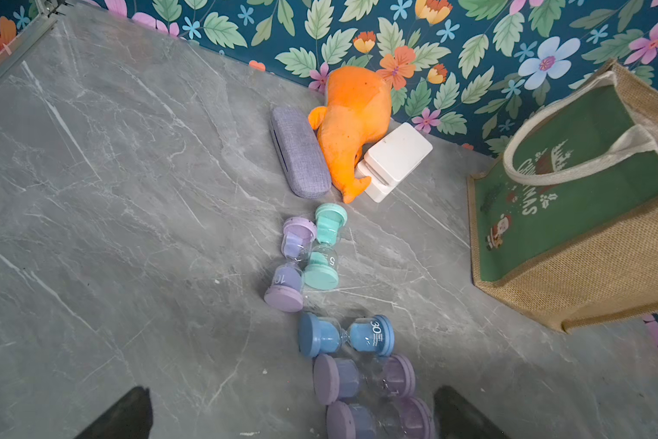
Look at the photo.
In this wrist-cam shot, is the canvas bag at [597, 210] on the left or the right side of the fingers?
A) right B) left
A
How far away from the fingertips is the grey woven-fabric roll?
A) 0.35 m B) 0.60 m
A
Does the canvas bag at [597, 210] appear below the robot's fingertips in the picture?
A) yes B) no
B
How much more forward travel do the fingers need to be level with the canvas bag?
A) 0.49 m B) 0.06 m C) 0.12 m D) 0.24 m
D
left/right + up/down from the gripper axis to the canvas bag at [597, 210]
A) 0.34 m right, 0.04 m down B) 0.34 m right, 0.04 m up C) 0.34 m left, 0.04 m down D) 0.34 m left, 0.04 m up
A
